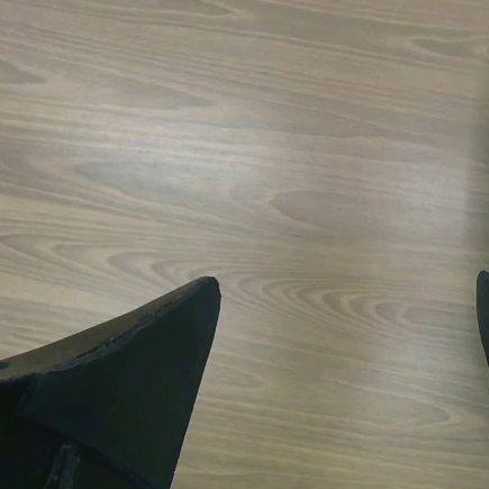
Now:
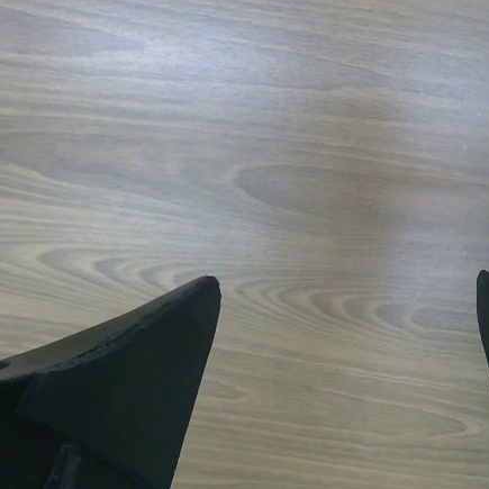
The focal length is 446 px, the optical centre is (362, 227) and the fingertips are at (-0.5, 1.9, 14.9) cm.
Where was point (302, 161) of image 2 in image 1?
[323, 188]
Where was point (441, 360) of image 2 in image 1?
[427, 353]
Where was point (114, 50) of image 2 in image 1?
[194, 106]
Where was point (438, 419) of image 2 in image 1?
[426, 409]
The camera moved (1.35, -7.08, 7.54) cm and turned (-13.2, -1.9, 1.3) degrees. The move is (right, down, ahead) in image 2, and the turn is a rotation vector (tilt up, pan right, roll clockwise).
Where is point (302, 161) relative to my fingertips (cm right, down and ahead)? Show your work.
Match in image 1: (323, 188)
Lens distortion: small
Without the rotation = (323, 188) rotated by (13.2, 1.9, -1.3) degrees = (334, 81)
Disparity in y = 81 - 161 = -80 px
Pixels from centre = 81 - 227 = -146 px
Depth = (focal length · move down - pixels from centre · move ahead) / disparity = (446 · (-7.08) - (-146) · 7.54) / (-80) = (-3157.68 - (-1100.84)) / (-80) = -2056.84 / (-80) = 25.7 cm
Right of the camera = (x - centre x) · depth / focal length = (302 - 362) · 25.7 / 446 = -3.5 cm
Down from the camera = (y - centre y) · depth / focal length = (161 - 227) · 25.7 / 446 = -3.8 cm
Offset = (right, down, depth) - fingertips = (-3.5, -3.8, 25.7) - (-0.5, 1.9, 14.9) = (-3.0, -5.7, 10.8) cm
Would closing now pinch that exact spot? no
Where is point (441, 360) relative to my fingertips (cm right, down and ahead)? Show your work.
Match in image 1: (427, 353)
Lens distortion: small
Without the rotation = (427, 353) rotated by (13.2, 1.9, -1.3) degrees = (441, 246)
Disparity in y = 246 - 360 = -114 px
Pixels from centre = 246 - 227 = 19 px
Depth = (focal length · move down - pixels from centre · move ahead) / disparity = (446 · (-7.08) - 19 · 7.54) / (-114) = (-3157.68 - 143.26) / (-114) = -3300.94 / (-114) = 29.0 cm
Right of the camera = (x - centre x) · depth / focal length = (441 - 362) · 29.0 / 446 = 5.1 cm
Down from the camera = (y - centre y) · depth / focal length = (360 - 227) · 29.0 / 446 = 8.6 cm
Offset = (right, down, depth) - fingertips = (5.1, 8.6, 29.0) - (-0.5, 1.9, 14.9) = (5.6, 6.7, 14.1) cm
Would closing now pinch that exact spot? no
